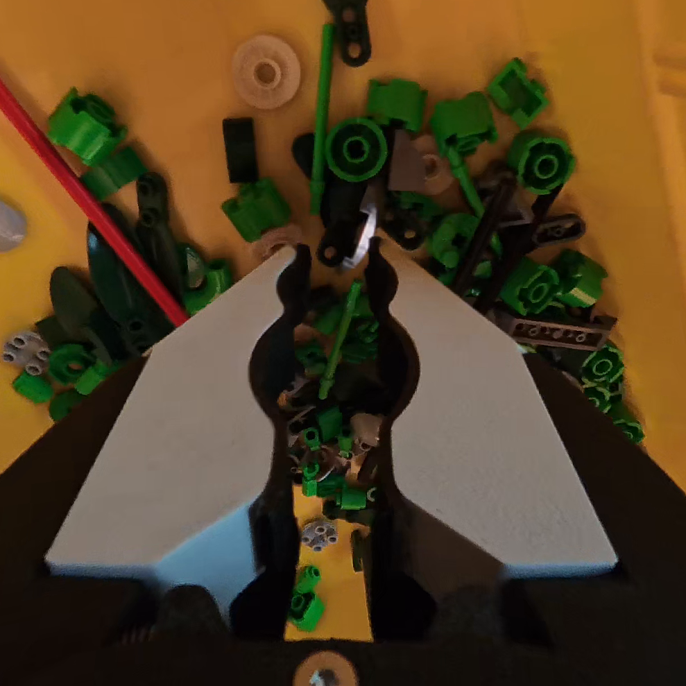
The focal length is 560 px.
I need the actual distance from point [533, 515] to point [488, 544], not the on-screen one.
8 millimeters
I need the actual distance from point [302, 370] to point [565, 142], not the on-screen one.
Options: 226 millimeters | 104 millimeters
104 millimeters
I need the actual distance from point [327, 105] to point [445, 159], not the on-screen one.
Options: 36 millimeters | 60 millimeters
36 millimeters
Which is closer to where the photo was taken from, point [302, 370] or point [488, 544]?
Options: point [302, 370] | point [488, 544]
point [488, 544]
